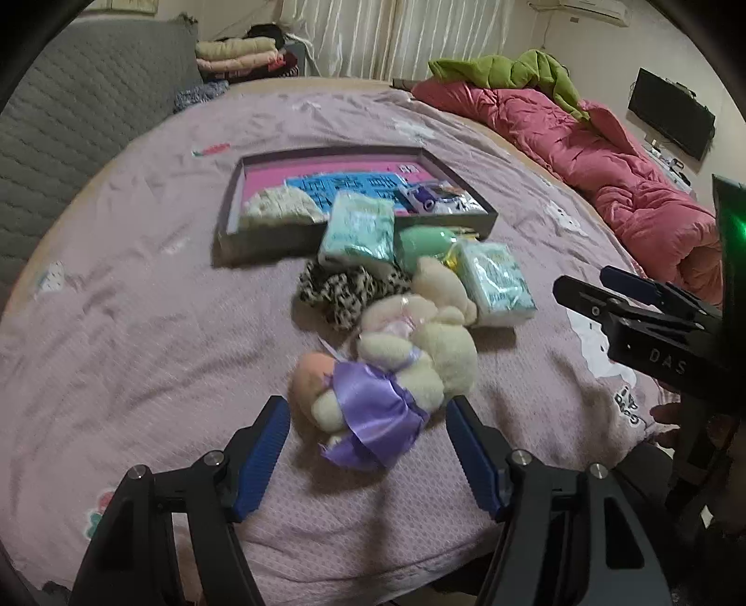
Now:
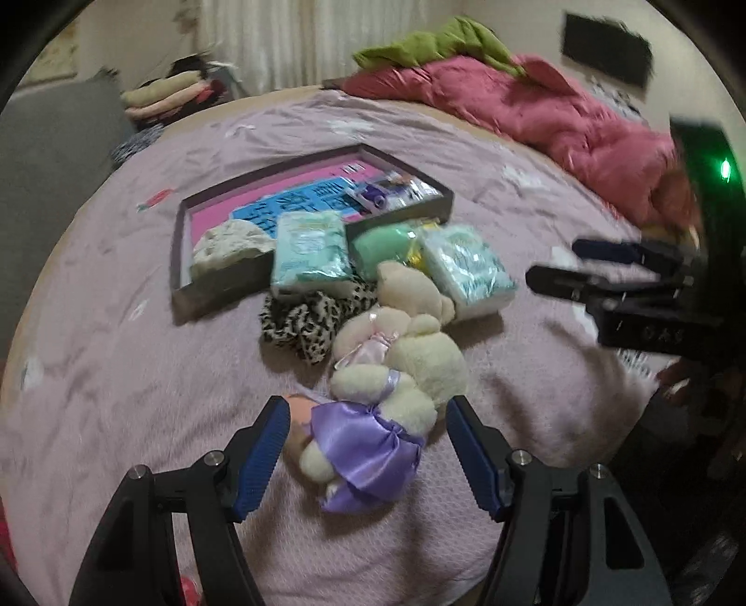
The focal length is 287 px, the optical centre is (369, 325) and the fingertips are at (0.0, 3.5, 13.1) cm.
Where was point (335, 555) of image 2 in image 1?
[314, 512]
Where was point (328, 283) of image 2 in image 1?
[372, 262]
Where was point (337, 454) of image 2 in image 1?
[350, 407]
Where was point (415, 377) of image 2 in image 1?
[433, 358]
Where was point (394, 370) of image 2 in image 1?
[416, 347]
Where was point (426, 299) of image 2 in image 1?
[455, 297]
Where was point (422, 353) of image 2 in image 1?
[444, 339]
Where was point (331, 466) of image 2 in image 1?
[342, 417]
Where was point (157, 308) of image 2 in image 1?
[197, 248]
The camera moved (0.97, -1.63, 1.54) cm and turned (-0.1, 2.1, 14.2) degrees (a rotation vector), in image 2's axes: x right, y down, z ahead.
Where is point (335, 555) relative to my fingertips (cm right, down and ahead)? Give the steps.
In image 1: (314, 512)
Lens distortion: too large to triangulate
Depth by eye ~ 12.1 cm
Right of the camera ~ -1.9 cm
Down from the camera ~ 12.9 cm
From the fingertips = (right, down, depth) - fingertips = (-1.9, 12.9, 12.1) - (0.0, 3.5, 13.1) = (-1.9, 9.4, -1.0) cm
Would the fingertips close on that exact spot? no
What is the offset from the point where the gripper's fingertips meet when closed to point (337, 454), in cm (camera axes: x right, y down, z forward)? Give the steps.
In image 1: (350, 407)
Lens distortion: too large to triangulate
Depth by eye ~ 11.4 cm
Right of the camera ~ -1.4 cm
Down from the camera ~ 5.5 cm
From the fingertips = (right, down, depth) - fingertips = (-1.4, 5.5, 11.4) - (0.0, 3.5, 13.1) = (-1.4, 2.0, -1.7) cm
Would the fingertips close on that exact spot? maybe
